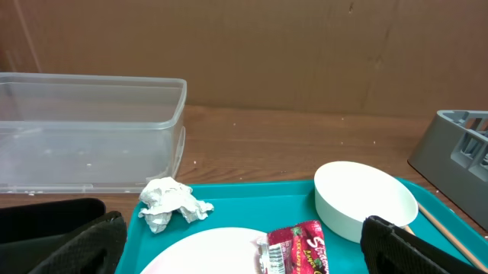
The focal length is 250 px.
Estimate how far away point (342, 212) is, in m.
0.264
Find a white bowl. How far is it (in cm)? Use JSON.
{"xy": [360, 193], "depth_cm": 34.9}
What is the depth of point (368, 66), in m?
0.579
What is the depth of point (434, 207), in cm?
34.3
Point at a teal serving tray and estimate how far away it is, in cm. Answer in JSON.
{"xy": [278, 204], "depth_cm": 33.5}
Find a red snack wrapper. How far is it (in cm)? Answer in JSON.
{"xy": [293, 255], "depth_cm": 22.8}
